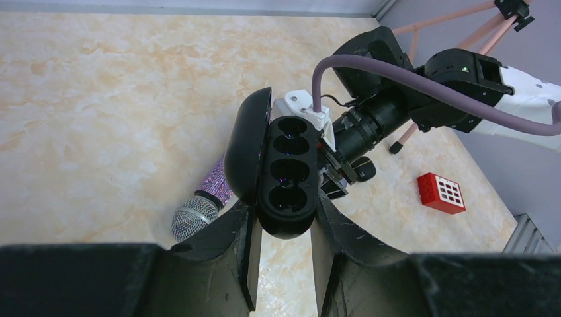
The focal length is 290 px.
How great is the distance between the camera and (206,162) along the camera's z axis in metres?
0.40

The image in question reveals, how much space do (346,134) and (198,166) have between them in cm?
20.2

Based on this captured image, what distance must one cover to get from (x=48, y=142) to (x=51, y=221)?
3.61 inches

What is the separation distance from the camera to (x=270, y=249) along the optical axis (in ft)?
1.27

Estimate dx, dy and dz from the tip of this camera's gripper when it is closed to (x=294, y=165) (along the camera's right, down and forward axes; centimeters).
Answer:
(0.4, -1.6, -2.9)

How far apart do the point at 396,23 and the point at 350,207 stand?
27.16 inches

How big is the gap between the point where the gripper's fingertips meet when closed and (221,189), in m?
0.21

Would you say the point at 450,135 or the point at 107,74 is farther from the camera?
the point at 450,135

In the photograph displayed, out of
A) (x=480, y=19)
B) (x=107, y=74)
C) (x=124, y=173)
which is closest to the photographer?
(x=124, y=173)

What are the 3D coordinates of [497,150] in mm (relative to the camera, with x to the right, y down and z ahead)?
(591, -21, 789)

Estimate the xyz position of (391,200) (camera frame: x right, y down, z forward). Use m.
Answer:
(0.204, 0.081, 0.549)

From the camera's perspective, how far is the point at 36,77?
34.0 cm

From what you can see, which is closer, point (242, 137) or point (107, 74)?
point (242, 137)

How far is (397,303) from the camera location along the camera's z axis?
0.04 meters

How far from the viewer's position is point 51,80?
347 millimetres

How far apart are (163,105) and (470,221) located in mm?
678

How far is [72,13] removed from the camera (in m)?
0.40

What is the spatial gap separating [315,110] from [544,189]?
2.630 feet

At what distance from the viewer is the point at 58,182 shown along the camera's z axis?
0.31 m

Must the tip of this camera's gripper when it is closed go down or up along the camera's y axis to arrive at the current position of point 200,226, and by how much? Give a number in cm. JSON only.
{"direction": "down", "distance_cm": 5.5}

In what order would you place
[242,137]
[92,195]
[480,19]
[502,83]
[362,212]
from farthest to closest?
[480,19]
[362,212]
[92,195]
[502,83]
[242,137]

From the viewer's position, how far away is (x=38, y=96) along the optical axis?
33.2 cm

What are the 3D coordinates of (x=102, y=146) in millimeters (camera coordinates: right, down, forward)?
(-221, -15, 343)

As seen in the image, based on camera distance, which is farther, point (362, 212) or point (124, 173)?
point (362, 212)

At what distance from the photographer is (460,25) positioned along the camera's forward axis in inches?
30.00

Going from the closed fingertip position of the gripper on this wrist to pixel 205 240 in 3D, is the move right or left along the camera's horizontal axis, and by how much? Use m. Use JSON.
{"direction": "left", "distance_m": 0.022}

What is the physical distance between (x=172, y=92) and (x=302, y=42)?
335 mm
